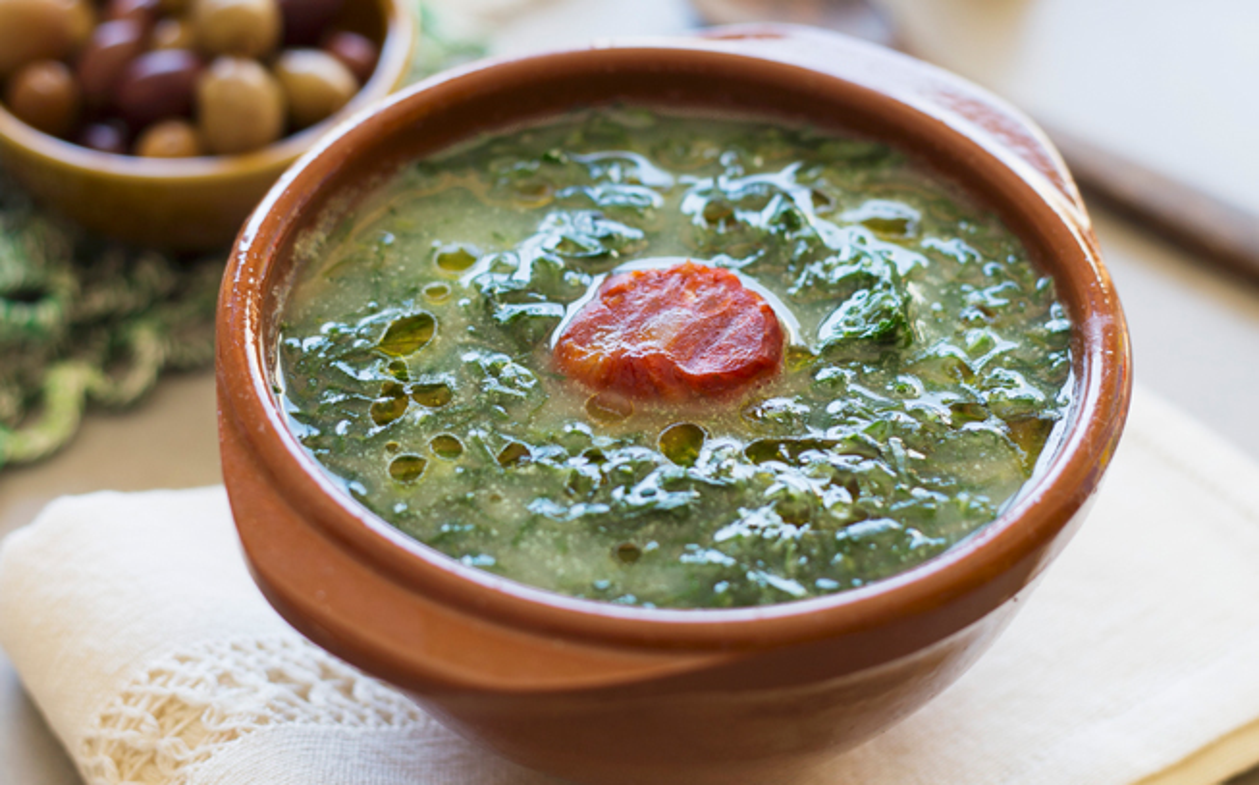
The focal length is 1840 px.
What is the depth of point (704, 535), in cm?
28.5
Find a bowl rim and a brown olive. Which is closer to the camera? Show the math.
Bowl rim: at (681, 625), depth ≈ 25.7 cm
Brown olive: at (238, 107), depth ≈ 43.6 cm
Compare the depths: 25.7 < 43.6
Answer: bowl rim
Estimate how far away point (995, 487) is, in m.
0.291
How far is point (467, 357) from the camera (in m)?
0.312
